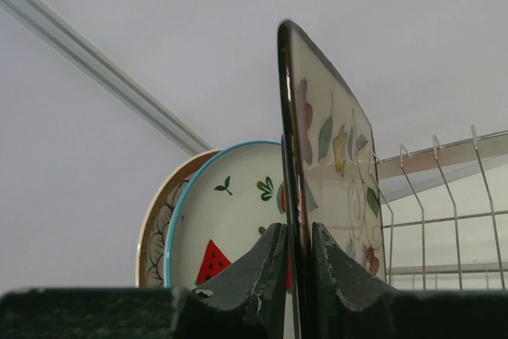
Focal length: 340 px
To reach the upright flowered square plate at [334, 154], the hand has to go right.
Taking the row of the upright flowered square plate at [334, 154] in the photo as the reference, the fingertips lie below it.
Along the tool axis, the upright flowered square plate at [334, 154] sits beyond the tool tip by 4.4 cm.
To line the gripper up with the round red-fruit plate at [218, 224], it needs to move 5.5 cm left.
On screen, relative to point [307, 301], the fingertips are higher.
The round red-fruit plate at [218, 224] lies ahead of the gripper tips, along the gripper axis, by 4.2 cm.
